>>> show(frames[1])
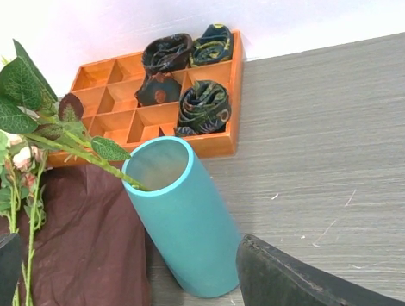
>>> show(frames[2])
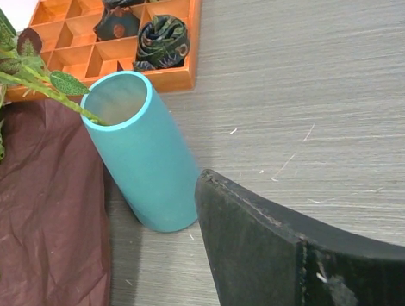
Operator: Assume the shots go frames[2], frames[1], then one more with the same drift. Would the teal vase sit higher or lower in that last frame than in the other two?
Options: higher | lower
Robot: lower
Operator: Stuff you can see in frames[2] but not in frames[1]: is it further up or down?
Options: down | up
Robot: down
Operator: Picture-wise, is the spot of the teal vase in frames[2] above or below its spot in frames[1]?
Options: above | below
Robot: above
